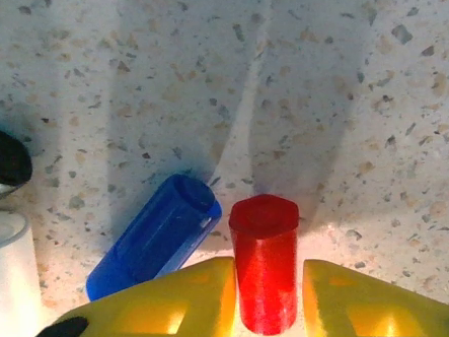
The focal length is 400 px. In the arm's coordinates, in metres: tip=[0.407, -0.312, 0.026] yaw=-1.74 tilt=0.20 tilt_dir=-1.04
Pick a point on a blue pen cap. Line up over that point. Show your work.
Blue pen cap: pixel (180, 213)
Going straight down, the gripper lands at: (268, 279)
Gap right in the picture ≈ -0.019 m
Gap up in the picture ≈ 0.020 m
Picture right, in the arm's axes = (cos(yaw), sin(yaw)) = (cos(-1.74), sin(-1.74)) = (-0.168, -0.986)
Picture up, in the arm's axes = (-sin(yaw), cos(yaw)) = (0.986, -0.168)
Move = gap right · picture right + gap up · picture up = -0.019 · (-0.168, -0.986) + 0.020 · (0.986, -0.168) = (0.023, 0.015) m
Target = tip + move = (0.407, -0.312) + (0.023, 0.015) = (0.430, -0.297) m
Length of the move = √(0.023² + 0.015²) = 0.027 m
Lined up to begin with (within 0.02 m)? 0.027 ≥ 0.02, so no
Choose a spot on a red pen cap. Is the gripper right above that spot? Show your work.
Red pen cap: pixel (265, 220)
Going straight down, the gripper lands at: (268, 279)
Gap right in the picture ≈ -0.001 m
Gap up in the picture ≈ 0.017 m
Picture right, in the arm's axes = (cos(yaw), sin(yaw)) = (cos(-1.74), sin(-1.74)) = (-0.168, -0.986)
Picture up, in the arm's axes = (-sin(yaw), cos(yaw)) = (0.986, -0.168)
Move = gap right · picture right + gap up · picture up = -0.001 · (-0.168, -0.986) + 0.017 · (0.986, -0.168) = (0.017, -0.002) m
Target = tip + move = (0.407, -0.312) + (0.017, -0.002) = (0.424, -0.314) m
Length of the move = √(0.017² + (-0.002)²) = 0.017 m
Lined up (within 0.02 m)? 0.017 < 0.02, so yes
